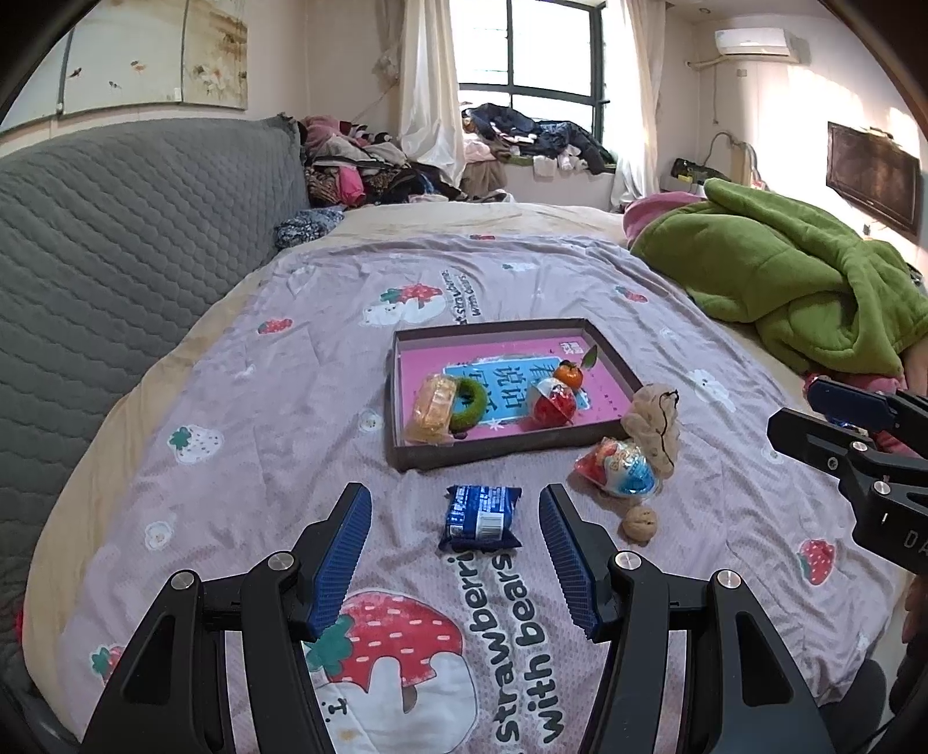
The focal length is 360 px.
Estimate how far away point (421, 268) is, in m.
0.76
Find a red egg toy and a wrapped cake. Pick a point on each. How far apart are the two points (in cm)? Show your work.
Red egg toy: pixel (554, 401), depth: about 36.1 cm
Wrapped cake: pixel (434, 402), depth: about 36.7 cm
Gap in the image plane: about 12.4 cm
Depth gap = 36.7 - 36.1 = 0.6 cm
Distance = sqrt(gap in the image plane^2 + depth gap^2) = sqrt(12.4^2 + 0.6^2) = 12.4 cm
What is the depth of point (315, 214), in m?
1.25
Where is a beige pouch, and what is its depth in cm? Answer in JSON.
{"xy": [654, 419], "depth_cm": 31.7}
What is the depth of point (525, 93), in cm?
238.8
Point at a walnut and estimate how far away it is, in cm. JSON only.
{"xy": [640, 524], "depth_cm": 26.4}
